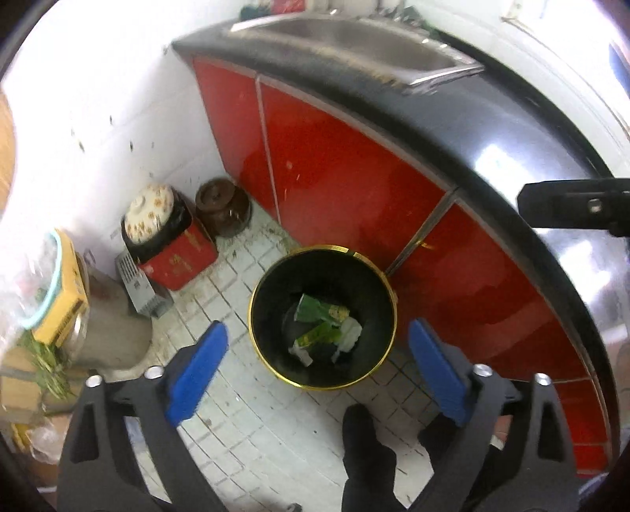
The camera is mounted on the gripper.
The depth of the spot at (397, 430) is 678 mm.
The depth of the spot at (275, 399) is 728 mm.
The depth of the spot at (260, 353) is 340 mm.
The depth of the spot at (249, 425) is 682 mm.
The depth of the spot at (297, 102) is 319 mm.
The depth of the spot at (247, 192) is 924 mm.
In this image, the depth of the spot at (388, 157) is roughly 270 mm.
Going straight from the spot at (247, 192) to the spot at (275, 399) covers 793 mm.
